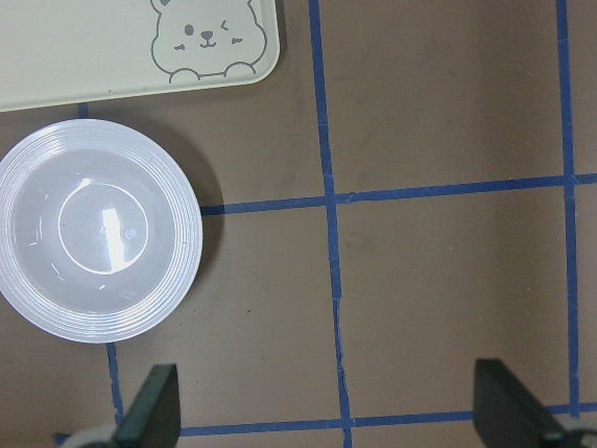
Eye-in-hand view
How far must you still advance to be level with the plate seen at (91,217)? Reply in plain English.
The plate seen at (91,217): 34.4 centimeters.

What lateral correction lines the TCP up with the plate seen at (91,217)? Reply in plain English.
Looks like 21.6 centimeters to the left.

